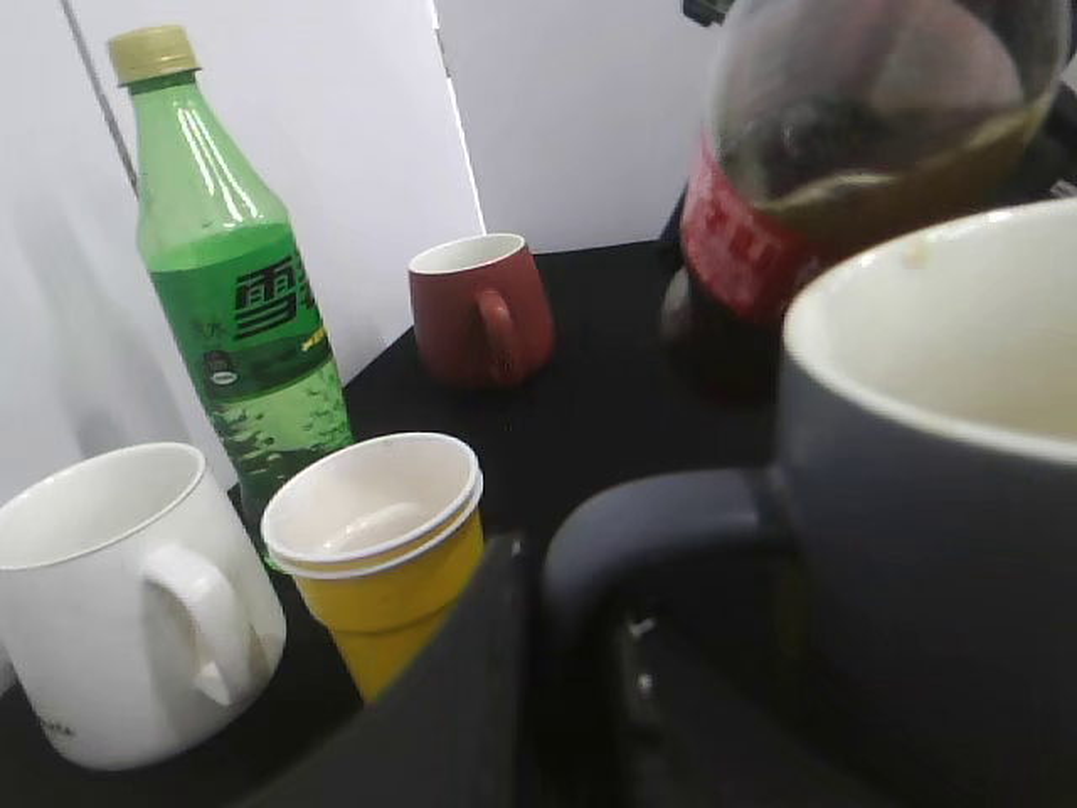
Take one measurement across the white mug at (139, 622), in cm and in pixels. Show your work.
Real size ≈ 12.0 cm
Opposite edges: (63, 470), (200, 742)
Size in the image = √((200 - 63)² + (742 - 470)²) = 305 px
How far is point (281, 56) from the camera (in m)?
0.555
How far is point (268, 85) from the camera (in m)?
0.541
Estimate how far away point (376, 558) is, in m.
0.250
